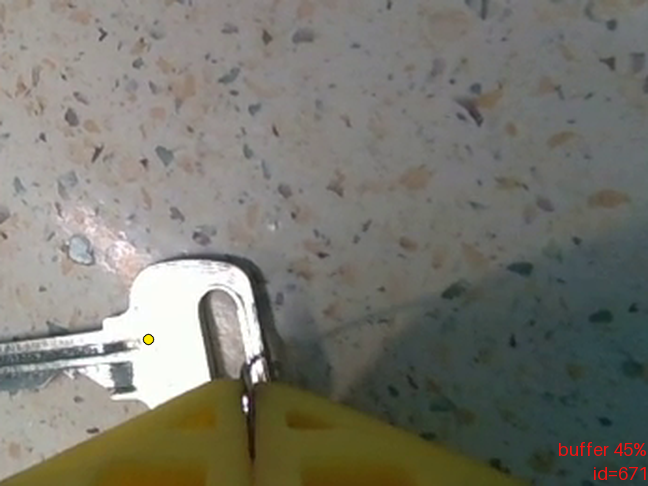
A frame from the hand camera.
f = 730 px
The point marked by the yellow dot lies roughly 2.1 cm from the fingertips.
